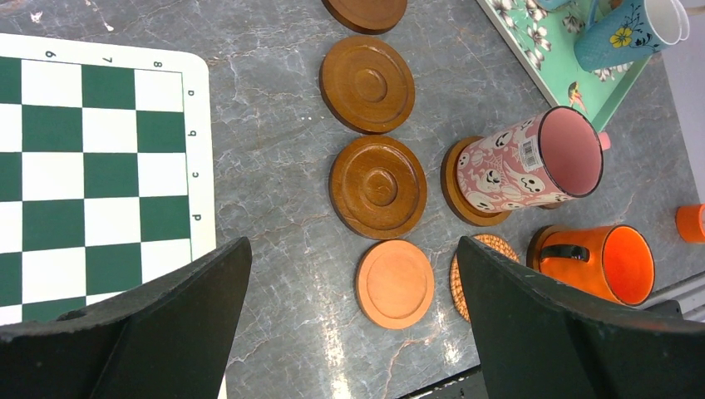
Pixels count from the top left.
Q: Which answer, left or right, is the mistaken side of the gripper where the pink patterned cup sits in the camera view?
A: left
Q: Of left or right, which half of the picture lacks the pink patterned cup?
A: left
